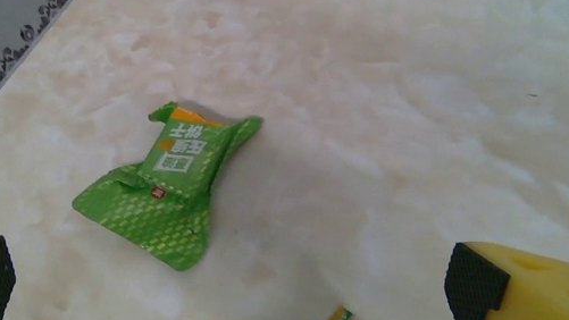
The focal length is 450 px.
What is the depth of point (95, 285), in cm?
21.5
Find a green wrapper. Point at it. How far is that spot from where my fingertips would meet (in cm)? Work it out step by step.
Where the fingertips would meet: pixel (229, 262), depth ≈ 9.4 cm
Green wrapper: pixel (153, 202), depth ≈ 21.4 cm
Ahead = object depth − fingertip depth = 21.4 − 9.4 = 12.0 cm
Right of the fingertips ≈ -3.5 cm
Down from the fingertips ≈ 1.5 cm
Distance = √(ahead² + right² + down²) = √(12.0² + (-3.5)² + 1.5²) = 12.6 cm
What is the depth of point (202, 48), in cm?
27.8
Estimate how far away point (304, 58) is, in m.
0.260
